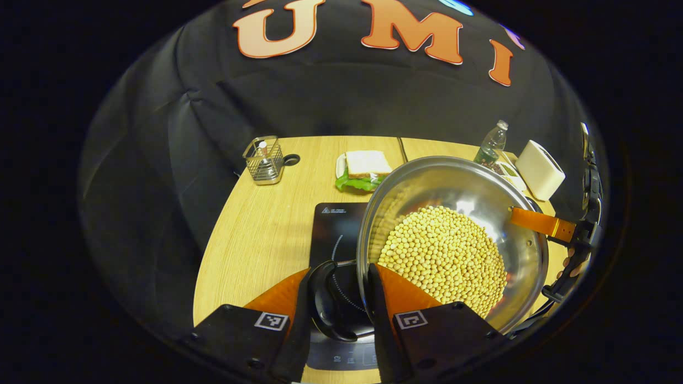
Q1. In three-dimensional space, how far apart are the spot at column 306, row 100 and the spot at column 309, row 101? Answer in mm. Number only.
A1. 14

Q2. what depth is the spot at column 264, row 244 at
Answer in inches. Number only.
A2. 12.2

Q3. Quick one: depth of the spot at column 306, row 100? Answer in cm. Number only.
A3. 52.0

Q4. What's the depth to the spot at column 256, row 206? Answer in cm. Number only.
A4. 37.6

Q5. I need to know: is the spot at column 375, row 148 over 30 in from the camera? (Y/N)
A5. N.

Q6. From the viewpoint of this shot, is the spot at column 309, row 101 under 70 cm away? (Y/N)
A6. Y.

